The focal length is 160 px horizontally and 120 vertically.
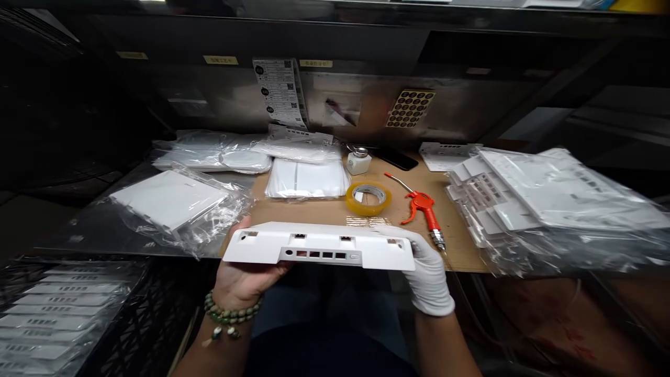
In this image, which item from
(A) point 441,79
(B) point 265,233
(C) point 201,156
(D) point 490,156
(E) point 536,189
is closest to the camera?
(B) point 265,233

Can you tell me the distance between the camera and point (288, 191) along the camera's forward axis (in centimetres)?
42.9

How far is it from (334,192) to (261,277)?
0.936 ft

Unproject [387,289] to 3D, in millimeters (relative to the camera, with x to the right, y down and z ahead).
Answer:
(149, 356, 442)

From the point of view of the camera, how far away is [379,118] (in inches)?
21.47

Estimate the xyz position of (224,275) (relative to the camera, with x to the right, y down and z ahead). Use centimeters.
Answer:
(-12.9, 13.4, 19.4)

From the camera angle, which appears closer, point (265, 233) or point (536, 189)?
point (265, 233)

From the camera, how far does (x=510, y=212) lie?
29.0cm

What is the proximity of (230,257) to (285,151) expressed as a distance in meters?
0.412

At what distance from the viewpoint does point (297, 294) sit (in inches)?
18.65

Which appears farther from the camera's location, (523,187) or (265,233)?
(523,187)

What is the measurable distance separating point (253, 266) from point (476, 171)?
49.5 centimetres

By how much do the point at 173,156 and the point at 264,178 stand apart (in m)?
0.264

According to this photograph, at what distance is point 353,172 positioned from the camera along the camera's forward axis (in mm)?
506

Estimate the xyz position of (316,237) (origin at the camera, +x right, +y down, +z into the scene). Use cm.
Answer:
(-2.0, 8.2, 21.3)

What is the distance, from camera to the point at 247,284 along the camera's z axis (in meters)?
0.195

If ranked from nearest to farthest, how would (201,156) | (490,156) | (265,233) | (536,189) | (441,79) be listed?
(265,233)
(536,189)
(490,156)
(441,79)
(201,156)

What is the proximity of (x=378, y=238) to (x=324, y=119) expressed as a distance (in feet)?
1.597

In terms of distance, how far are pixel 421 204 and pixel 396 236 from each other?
249 millimetres

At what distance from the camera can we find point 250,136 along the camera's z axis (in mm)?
556

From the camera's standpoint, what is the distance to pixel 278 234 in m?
0.212

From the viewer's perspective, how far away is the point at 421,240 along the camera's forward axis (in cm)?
22.5
